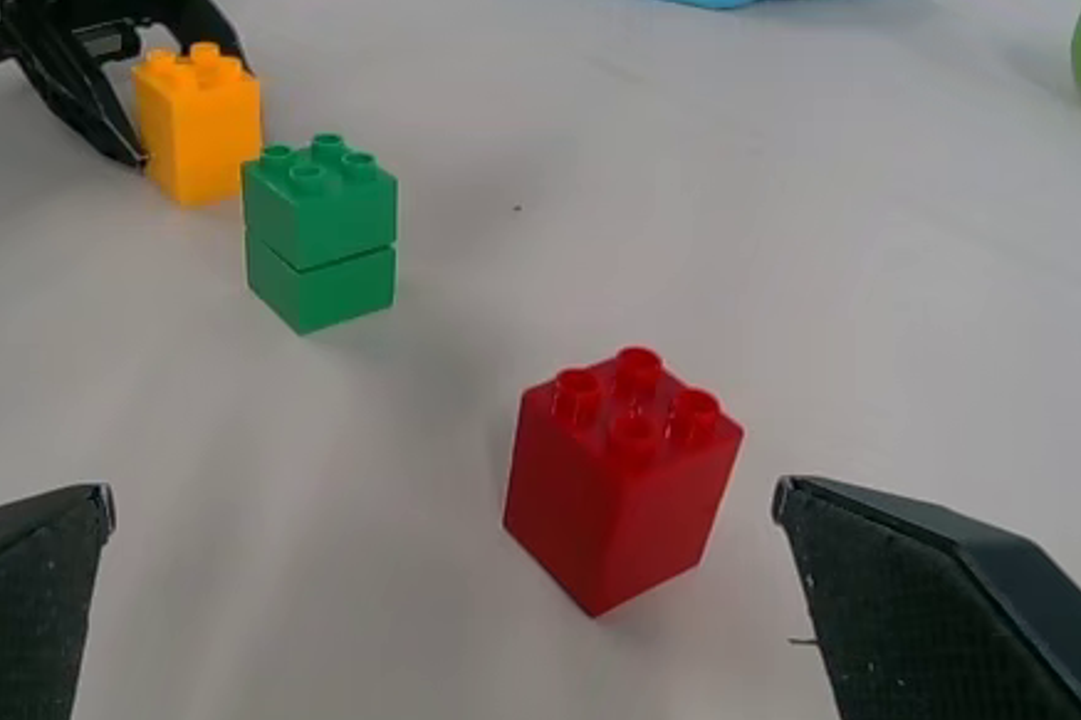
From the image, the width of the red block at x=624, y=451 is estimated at 5 centimetres.
